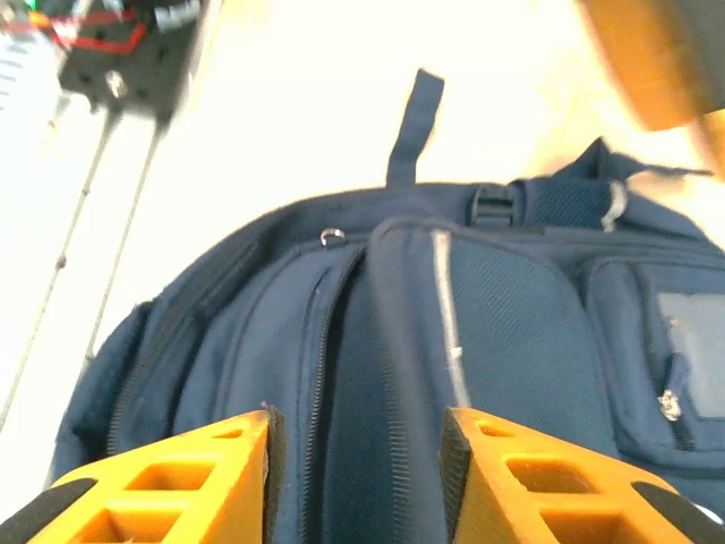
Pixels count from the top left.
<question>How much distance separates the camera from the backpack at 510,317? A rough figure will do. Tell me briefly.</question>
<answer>Depth: 20 cm.</answer>
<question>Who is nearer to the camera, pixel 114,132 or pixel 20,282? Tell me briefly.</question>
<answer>Pixel 20,282, by the look of it.</answer>
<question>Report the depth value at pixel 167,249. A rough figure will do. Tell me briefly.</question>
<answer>Roughly 28 cm.</answer>
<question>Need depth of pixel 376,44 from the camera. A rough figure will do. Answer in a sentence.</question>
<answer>The depth is 38 cm.</answer>
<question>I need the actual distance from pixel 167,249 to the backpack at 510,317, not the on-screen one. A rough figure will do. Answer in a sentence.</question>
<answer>I'd say 21 cm.</answer>
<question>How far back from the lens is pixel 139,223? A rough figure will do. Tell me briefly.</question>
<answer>28 cm, roughly.</answer>
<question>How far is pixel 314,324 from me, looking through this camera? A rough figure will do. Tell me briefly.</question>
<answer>About 19 cm from the camera.</answer>
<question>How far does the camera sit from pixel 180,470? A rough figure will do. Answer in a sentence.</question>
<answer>I'd say 7 cm.</answer>
